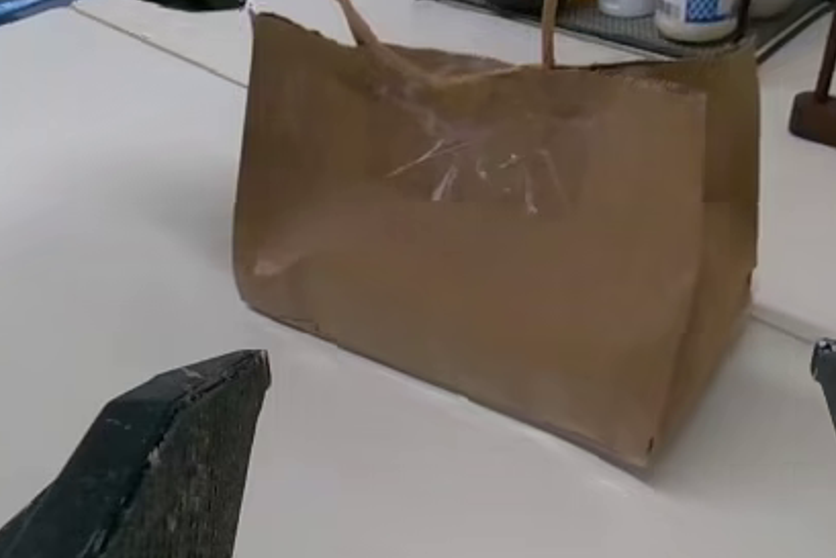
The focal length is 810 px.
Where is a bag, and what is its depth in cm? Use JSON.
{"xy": [530, 238], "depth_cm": 27.9}
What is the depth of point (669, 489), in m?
0.28
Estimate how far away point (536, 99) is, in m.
0.27
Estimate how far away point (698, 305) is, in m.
0.26
